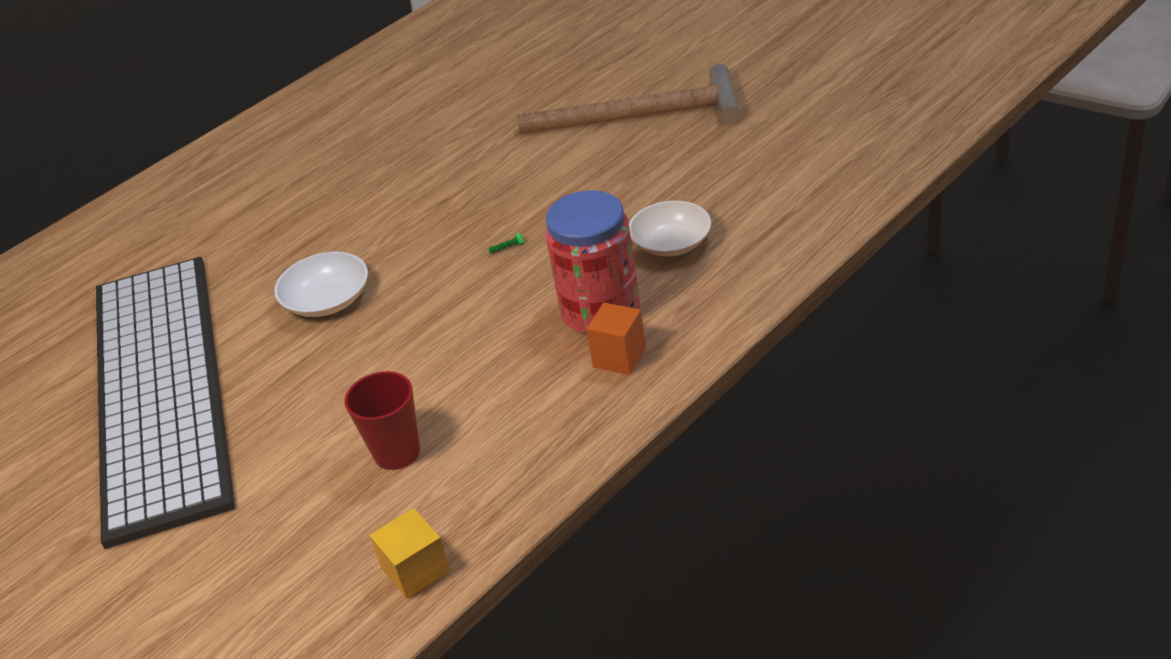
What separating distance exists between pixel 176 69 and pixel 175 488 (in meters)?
2.947

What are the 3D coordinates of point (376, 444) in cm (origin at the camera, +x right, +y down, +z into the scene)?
(-20.4, 11.2, 131.1)

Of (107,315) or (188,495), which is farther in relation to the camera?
(107,315)

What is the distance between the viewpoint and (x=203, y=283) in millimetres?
1601

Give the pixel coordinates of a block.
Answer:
(617,338)

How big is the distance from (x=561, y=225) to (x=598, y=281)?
71 mm

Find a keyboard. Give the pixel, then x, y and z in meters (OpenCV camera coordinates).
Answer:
(158, 405), at (-0.458, 0.081, 1.439)

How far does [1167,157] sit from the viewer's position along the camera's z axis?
303.7cm

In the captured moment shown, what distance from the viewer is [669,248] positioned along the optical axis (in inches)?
60.85

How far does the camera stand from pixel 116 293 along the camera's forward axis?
5.276ft

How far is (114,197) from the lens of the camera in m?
1.799

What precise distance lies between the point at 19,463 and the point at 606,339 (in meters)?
0.637

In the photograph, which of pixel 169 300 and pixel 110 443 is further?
pixel 169 300

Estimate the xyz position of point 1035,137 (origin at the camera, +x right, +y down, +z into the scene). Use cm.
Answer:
(106.1, -45.2, 316.4)

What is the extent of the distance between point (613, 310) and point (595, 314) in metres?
0.037

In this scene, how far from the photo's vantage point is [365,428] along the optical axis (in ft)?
4.251

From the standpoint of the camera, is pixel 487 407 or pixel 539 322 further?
pixel 539 322

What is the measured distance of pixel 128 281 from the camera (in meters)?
1.618

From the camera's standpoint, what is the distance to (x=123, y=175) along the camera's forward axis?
11.783 ft
